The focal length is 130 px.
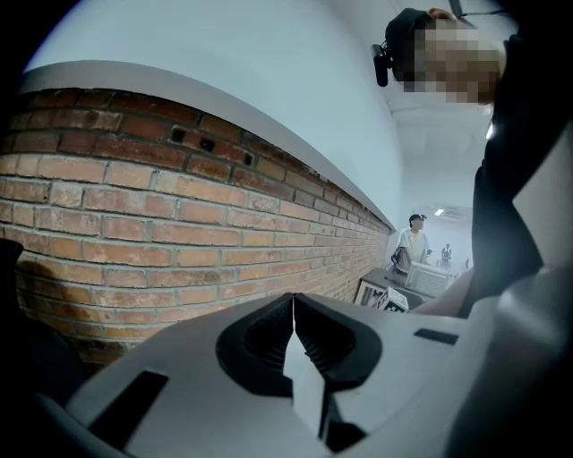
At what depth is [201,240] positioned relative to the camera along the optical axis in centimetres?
31.7

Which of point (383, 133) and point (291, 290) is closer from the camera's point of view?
point (291, 290)

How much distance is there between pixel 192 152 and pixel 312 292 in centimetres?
79.2

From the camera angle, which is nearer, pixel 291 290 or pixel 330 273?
pixel 291 290

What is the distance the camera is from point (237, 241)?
38.6cm

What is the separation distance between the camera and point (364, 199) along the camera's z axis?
74.1 cm

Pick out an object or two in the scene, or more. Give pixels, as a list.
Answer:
- person [413, 246]

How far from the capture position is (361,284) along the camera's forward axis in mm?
1323

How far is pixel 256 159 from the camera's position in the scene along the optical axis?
0.380m

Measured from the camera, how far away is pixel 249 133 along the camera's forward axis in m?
0.345

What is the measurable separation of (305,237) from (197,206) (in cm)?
43.3

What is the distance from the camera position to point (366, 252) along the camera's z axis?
52.04 inches

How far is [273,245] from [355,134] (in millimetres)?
592

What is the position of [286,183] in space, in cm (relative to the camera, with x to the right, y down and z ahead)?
(-0.3, -16.1, 47.3)

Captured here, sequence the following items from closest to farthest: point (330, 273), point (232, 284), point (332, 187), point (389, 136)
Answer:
1. point (232, 284)
2. point (332, 187)
3. point (330, 273)
4. point (389, 136)

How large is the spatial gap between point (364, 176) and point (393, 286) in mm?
1212

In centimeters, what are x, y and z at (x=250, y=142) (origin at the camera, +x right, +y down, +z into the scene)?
(-11.1, -25.5, 35.4)

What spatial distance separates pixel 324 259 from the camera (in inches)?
28.83
